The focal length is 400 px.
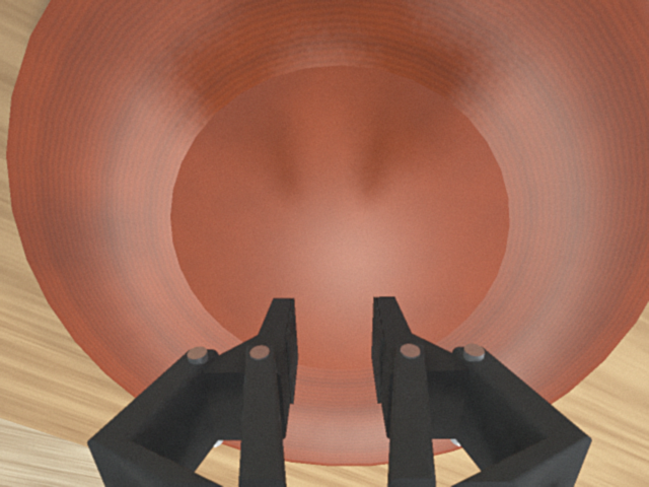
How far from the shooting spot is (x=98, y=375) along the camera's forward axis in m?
0.225

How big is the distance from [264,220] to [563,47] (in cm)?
12.2

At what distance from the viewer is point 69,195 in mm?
156

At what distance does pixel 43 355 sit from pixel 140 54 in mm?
178

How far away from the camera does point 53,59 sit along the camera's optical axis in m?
0.129

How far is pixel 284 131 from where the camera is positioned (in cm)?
15.3

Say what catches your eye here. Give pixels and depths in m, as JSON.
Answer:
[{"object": "plate", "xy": [337, 186], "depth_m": 0.162}]

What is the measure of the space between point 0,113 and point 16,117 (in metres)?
0.033

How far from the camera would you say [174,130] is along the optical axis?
15.2 cm

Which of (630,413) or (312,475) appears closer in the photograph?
(630,413)

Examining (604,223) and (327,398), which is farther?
(327,398)

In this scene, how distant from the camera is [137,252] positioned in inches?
6.91

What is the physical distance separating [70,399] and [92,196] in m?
0.146

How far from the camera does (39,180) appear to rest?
150 millimetres

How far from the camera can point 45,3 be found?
14.0cm

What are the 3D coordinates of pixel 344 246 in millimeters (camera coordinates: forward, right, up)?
(175, 9, -1)

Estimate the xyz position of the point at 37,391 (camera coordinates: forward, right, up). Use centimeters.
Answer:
(23.3, -16.8, -8.6)

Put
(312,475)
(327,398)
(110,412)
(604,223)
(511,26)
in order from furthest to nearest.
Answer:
(312,475) → (110,412) → (327,398) → (604,223) → (511,26)
